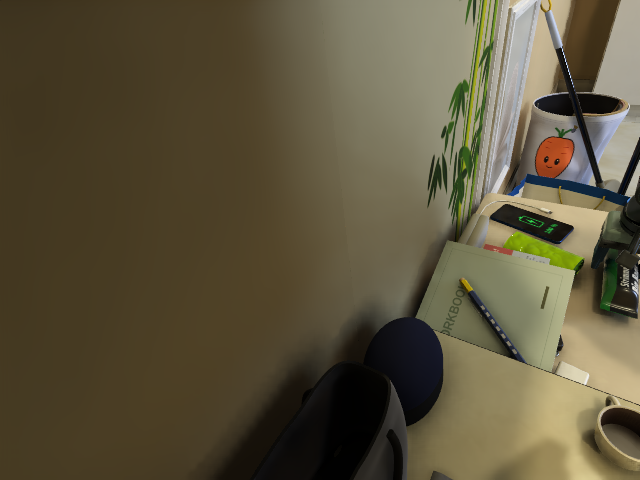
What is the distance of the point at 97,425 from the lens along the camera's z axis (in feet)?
0.658

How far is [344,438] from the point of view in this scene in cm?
45.0

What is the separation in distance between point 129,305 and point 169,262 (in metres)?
0.031

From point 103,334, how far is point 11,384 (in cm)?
4.0

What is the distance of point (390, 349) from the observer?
42.8 centimetres

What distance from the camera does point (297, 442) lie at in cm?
36.8

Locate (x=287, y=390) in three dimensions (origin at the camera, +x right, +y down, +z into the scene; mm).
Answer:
(-32, 150, 370)

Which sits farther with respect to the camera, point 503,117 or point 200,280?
point 503,117

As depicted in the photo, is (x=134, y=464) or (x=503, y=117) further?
(x=503, y=117)

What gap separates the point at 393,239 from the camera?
0.525m

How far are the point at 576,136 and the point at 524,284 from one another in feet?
3.008

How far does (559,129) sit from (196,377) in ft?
4.657

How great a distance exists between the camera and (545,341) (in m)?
0.561

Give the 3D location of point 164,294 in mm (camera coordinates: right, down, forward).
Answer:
(-91, 32, 217)

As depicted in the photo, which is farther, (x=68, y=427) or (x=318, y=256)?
(x=318, y=256)

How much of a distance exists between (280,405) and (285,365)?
1.77 inches

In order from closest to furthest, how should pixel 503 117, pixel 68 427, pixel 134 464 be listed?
1. pixel 68 427
2. pixel 134 464
3. pixel 503 117

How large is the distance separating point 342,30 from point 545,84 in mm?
2012

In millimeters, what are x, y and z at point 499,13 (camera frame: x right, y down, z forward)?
(342, -432, 707)

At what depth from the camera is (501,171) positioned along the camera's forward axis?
126.9 centimetres

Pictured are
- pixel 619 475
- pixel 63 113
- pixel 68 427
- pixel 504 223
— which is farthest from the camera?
pixel 504 223

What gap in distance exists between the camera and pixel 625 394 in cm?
54.4

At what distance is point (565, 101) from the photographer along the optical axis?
1.410 m
